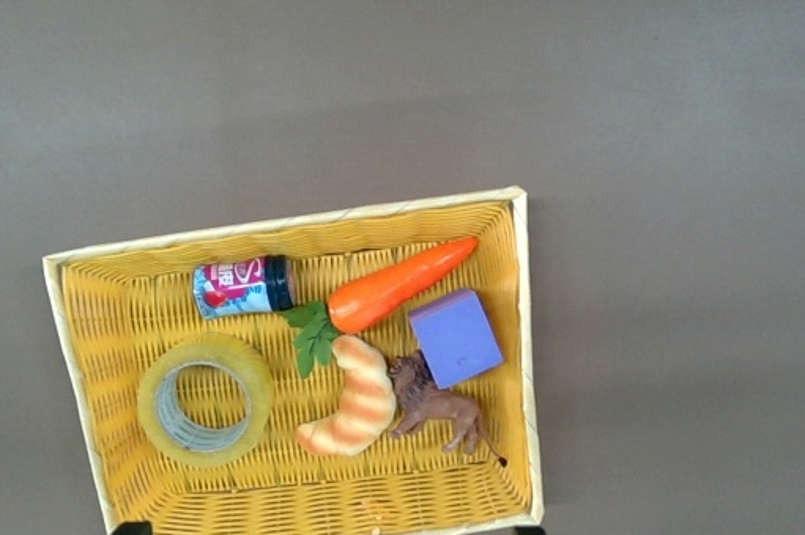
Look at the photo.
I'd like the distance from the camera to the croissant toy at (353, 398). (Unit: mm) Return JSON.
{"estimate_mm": 544}
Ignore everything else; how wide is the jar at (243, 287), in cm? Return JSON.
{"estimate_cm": 4.2}
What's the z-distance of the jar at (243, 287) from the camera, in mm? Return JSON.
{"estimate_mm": 504}
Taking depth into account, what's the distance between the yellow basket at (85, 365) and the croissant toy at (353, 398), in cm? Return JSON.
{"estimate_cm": 23.1}
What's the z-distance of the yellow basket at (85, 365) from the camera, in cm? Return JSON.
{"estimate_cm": 51.8}
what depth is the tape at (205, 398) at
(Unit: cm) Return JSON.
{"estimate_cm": 57.5}
